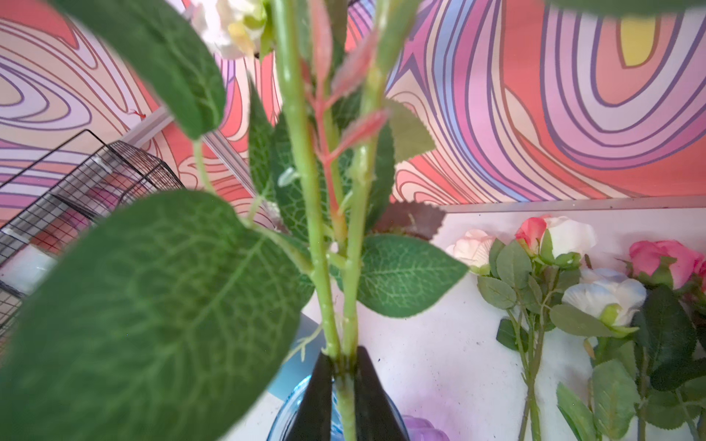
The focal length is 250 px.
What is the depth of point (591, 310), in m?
0.26
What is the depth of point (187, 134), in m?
0.06
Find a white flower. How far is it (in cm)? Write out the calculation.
Position in the image: (606, 288)
Opposite edges: (594, 316), (617, 272)
Size in the image = √((617 − 594)² + (316 − 272)²) = 50 px
Actual size ≈ 5.3 cm
Depth = focal length × actual size ÷ size in the image = 250 × 5.3 ÷ 50 = 26.5 cm
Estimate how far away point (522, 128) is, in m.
0.37
